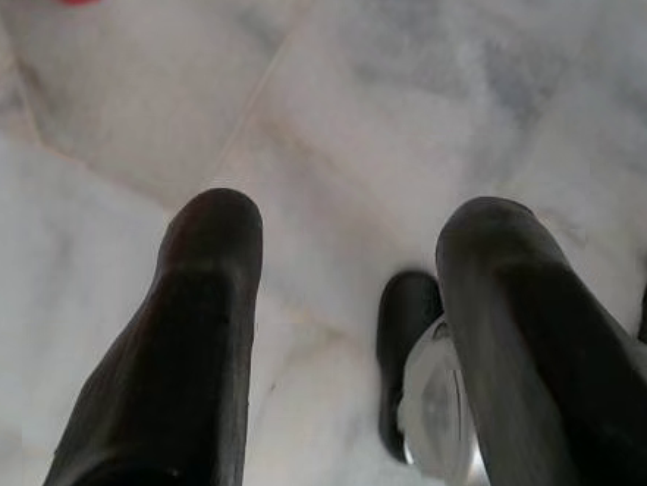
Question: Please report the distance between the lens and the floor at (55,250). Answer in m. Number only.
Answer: 0.616

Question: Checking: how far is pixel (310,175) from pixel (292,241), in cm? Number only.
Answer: 7.2

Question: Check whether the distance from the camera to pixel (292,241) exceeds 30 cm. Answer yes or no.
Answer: yes

